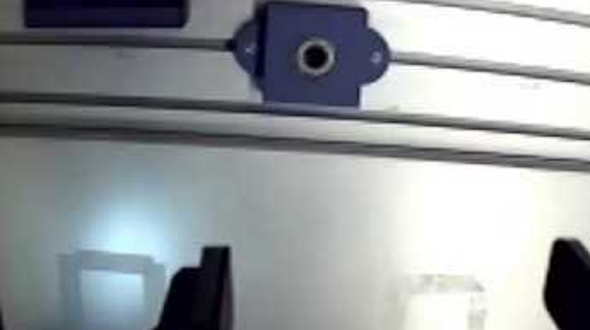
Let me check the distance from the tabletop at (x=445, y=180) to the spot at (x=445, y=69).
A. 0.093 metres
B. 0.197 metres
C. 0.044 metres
A. 0.093 metres
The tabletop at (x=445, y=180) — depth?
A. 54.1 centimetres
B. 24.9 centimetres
A. 54.1 centimetres
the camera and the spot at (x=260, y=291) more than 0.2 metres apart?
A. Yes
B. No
A. Yes
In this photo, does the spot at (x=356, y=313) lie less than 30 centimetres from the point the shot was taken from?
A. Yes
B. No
B. No
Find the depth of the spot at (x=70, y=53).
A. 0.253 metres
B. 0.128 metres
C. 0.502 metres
C. 0.502 metres
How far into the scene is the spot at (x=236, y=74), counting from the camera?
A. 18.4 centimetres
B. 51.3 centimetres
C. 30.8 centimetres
B. 51.3 centimetres
